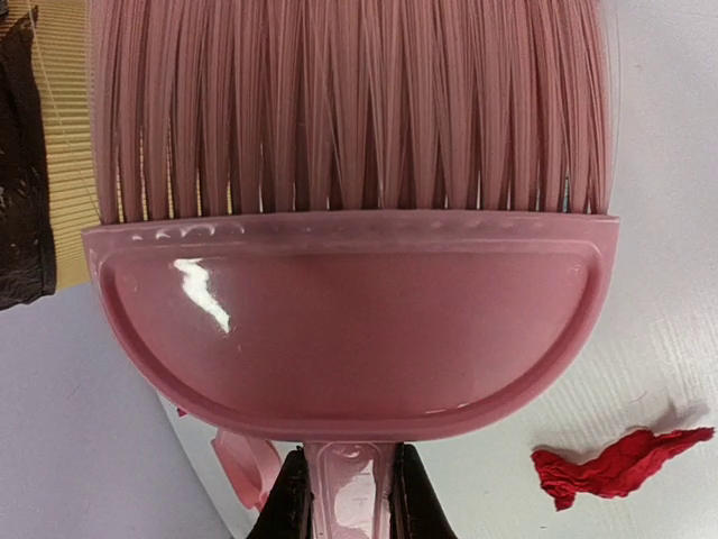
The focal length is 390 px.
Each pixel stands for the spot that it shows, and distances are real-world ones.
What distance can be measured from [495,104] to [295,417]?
76mm

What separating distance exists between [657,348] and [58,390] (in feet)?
2.702

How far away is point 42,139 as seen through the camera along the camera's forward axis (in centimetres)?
15.9

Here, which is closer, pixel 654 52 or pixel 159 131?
pixel 159 131

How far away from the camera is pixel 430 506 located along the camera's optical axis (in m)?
0.065

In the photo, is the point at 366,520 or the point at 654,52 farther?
the point at 654,52

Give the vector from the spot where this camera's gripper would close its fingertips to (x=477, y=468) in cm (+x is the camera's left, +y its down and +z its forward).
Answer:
(-8.6, 8.2, 13.4)

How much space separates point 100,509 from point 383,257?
0.753 m

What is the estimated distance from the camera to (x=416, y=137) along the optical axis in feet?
0.221

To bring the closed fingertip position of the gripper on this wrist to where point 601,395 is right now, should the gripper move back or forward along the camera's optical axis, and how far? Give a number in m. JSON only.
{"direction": "forward", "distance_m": 0.074}

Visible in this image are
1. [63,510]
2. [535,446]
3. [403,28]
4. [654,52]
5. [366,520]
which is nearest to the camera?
[403,28]

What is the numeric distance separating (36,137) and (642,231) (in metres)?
0.314

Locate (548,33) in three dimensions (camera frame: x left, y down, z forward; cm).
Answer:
(-4.0, -4.8, 6.1)

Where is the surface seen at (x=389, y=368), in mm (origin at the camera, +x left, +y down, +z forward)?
(-8, 19, 74)

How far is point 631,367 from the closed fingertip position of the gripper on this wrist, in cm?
15.5

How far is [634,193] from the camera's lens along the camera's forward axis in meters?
0.142

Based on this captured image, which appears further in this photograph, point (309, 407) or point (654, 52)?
point (654, 52)

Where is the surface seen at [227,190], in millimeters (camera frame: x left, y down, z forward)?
(24, -15, 71)

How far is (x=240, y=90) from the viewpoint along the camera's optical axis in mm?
66

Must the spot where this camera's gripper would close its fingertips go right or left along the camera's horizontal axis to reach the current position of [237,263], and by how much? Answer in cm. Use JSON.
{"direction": "left", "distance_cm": 2.1}

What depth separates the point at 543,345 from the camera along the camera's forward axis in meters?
0.075

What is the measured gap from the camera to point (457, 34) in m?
0.061

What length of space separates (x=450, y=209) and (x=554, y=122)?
2.8 centimetres

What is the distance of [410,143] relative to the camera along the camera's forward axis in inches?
2.66

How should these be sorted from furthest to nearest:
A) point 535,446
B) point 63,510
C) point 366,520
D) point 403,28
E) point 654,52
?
point 63,510 > point 535,446 > point 654,52 > point 366,520 > point 403,28

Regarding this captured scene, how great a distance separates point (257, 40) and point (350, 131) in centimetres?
2.6

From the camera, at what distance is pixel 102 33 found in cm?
6.2
